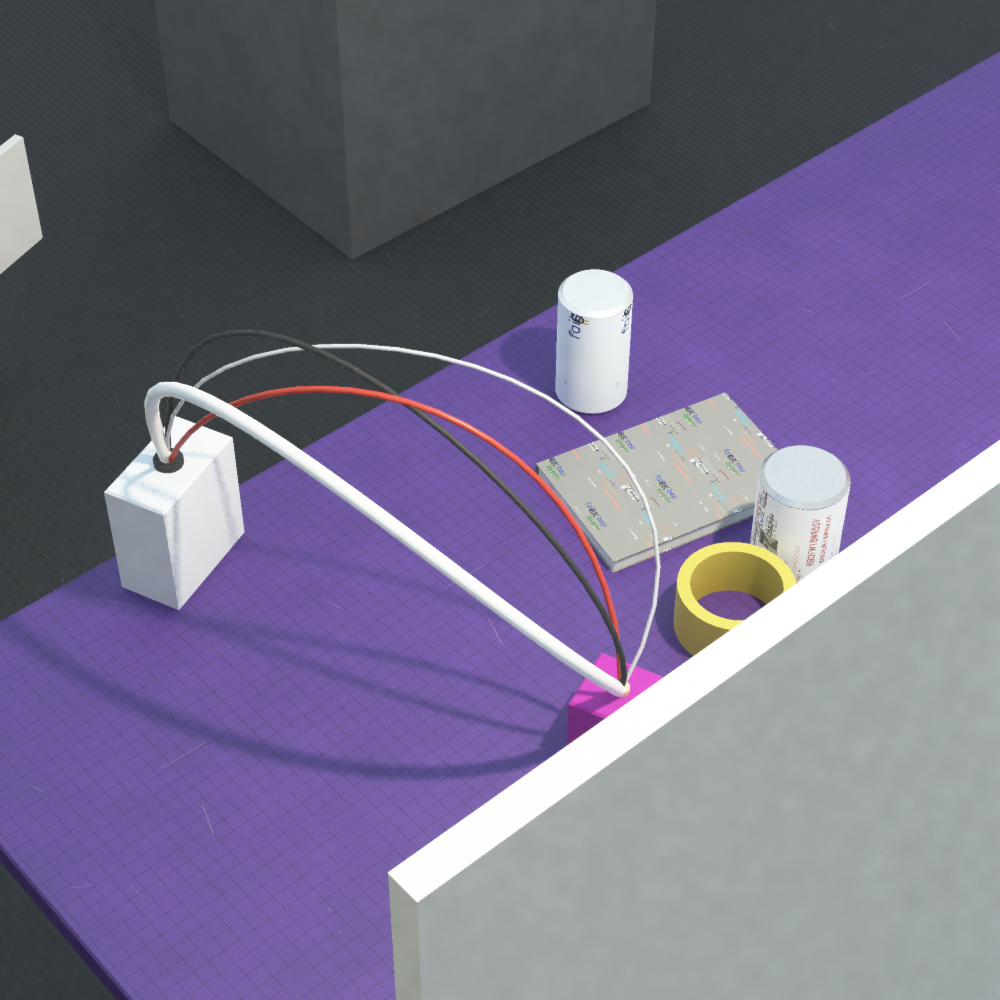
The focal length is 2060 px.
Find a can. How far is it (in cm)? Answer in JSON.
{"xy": [593, 341], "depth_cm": 181.8}
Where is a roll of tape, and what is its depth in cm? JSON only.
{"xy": [723, 575], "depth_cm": 171.9}
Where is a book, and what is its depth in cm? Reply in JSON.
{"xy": [675, 475], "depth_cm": 181.0}
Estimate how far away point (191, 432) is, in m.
1.599
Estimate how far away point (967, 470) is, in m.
1.074
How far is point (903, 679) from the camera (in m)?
1.130
